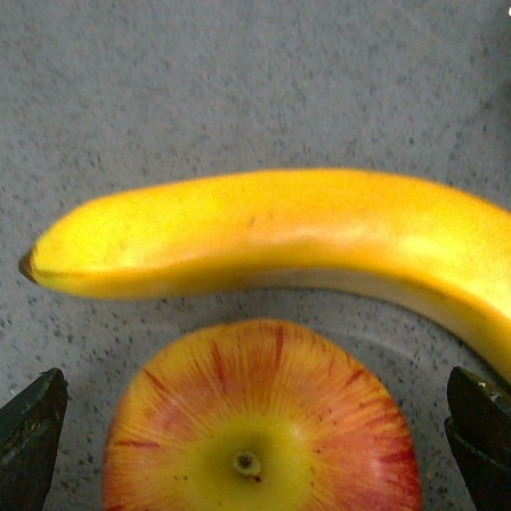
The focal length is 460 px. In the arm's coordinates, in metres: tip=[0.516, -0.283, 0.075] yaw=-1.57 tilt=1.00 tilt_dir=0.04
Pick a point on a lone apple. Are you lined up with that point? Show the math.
Lone apple: at (259, 451)
Going straight down, the gripper lands at: (247, 376)
Error right in the picture ≈ 0.001 m
Error up in the picture ≈ -0.017 m
Picture right, in the arm's axes = (cos(yaw), sin(yaw)) = (cos(-1.57), sin(-1.57)) = (0.001, -1.000)
Picture up, in the arm's axes = (-sin(yaw), cos(yaw)) = (1.000, 0.001)
Move = error right × picture right + error up × picture up = 0.001 × (0.001, -1.000) + (-0.017) × (1.000, 0.001) = (-0.017, -0.001) m
New position = tip + move = (0.516, -0.283) + (-0.017, -0.001) = (0.499, -0.284) m
Distance to move = √((-0.017)² + (-0.001)²) = 0.017 m
Lined up (within 0.02 m)? 0.017 < 0.02, so yes
